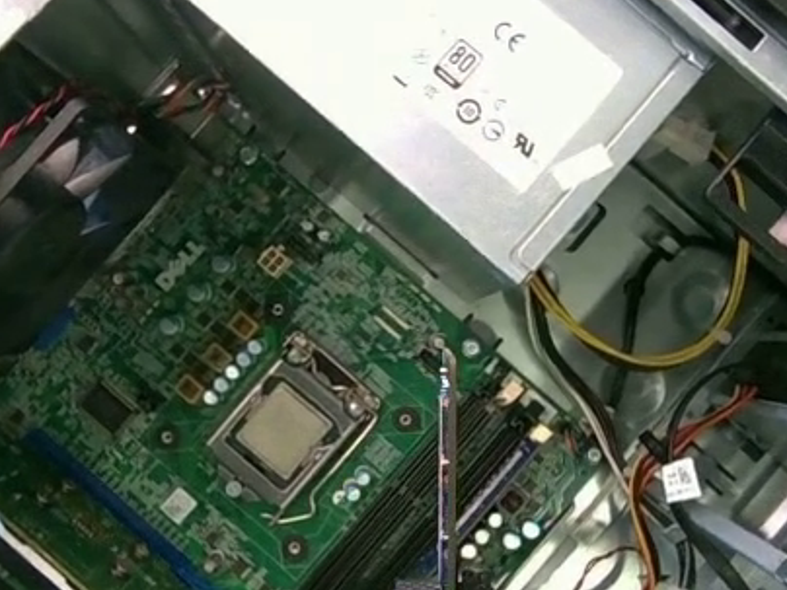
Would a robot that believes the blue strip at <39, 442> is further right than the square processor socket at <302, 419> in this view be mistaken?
yes
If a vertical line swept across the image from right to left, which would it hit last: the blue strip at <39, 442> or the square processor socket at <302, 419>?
the blue strip
